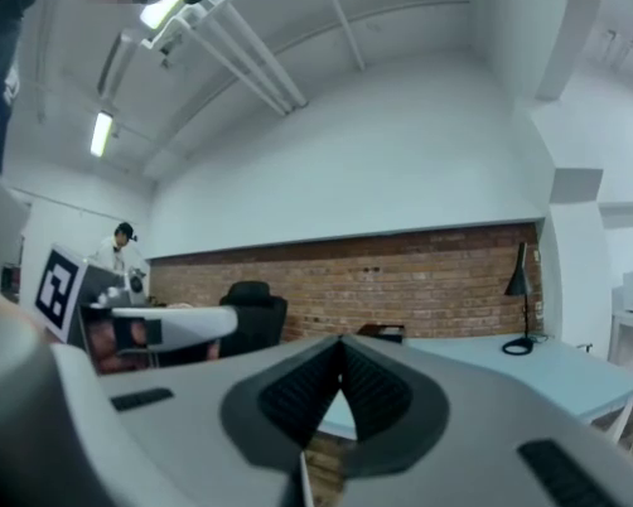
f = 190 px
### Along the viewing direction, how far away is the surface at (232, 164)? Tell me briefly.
It's about 1.85 m away.

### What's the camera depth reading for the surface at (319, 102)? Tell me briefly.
I'd say 1.40 m.

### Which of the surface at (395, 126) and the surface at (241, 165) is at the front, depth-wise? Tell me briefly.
I'd say the surface at (395, 126).

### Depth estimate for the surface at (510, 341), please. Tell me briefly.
Somewhere near 0.62 m.

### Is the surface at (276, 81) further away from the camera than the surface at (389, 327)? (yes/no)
yes

